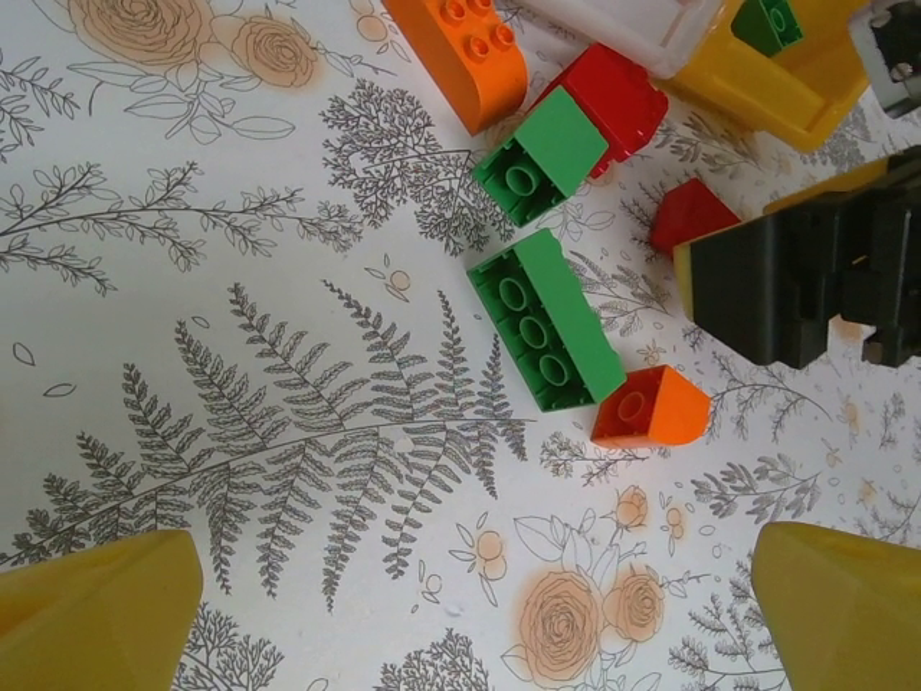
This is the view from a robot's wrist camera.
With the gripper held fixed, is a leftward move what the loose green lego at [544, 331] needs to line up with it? Yes
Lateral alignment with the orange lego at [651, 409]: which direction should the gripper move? Right
